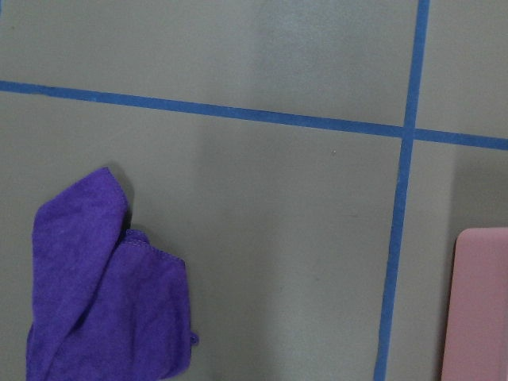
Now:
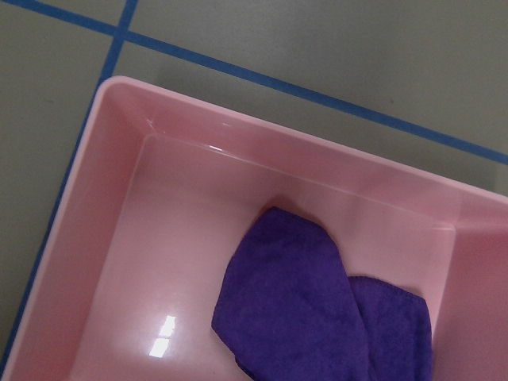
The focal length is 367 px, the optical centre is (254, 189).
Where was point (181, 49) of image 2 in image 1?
[475, 136]
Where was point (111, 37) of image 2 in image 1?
[401, 138]
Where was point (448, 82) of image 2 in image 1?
out of view
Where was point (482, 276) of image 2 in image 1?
out of view
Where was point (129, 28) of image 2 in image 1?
[417, 125]
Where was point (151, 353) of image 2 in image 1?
out of view
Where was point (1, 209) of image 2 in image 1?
[332, 330]
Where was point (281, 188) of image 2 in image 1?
out of view
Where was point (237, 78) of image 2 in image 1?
out of view
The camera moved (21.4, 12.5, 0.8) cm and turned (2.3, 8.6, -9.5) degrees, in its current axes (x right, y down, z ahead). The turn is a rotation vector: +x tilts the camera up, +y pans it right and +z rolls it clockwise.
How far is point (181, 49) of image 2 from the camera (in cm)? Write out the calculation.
Same point in image 1: (475, 136)
Lens distortion: small
Without the rotation = (475, 136) rotated by (-2.3, -8.6, 9.5) degrees = (409, 184)
Disparity in x = 409 - 181 = 228 px
Pixels from centre = 409 - 254 = 155 px
Depth = (focal length * move right - pixels from centre * move ahead) / disparity = (367 * 21.4 - 155 * 0.8) / 228 = (7853.8 - 124) / 228 = 7729.8 / 228 = 33.9 cm
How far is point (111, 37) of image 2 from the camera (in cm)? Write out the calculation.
Same point in image 1: (401, 138)
Lens distortion: small
Without the rotation = (401, 138) rotated by (-2.3, -8.6, 9.5) degrees = (345, 174)
Disparity in x = 345 - 111 = 234 px
Pixels from centre = 345 - 254 = 91 px
Depth = (focal length * move right - pixels from centre * move ahead) / disparity = (367 * 21.4 - 91 * 0.8) / 234 = (7853.8 - 72.8) / 234 = 7781 / 234 = 33.3 cm
